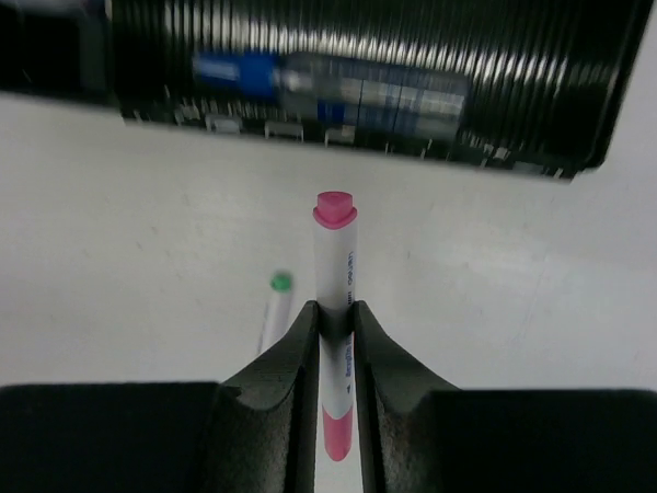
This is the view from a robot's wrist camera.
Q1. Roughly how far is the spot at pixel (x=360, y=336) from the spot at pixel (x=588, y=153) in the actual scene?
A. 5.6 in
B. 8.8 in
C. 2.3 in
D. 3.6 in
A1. A

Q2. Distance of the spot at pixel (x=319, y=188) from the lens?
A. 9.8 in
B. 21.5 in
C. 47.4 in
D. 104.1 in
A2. A

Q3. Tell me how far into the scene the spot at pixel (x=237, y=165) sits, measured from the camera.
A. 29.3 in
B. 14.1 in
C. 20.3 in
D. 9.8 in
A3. D

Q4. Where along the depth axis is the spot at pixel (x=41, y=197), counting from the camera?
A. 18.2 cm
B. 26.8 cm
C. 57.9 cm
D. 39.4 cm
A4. B

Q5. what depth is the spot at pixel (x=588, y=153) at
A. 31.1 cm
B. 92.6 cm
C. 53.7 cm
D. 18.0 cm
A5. D

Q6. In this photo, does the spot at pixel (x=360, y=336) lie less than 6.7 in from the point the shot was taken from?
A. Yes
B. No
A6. A

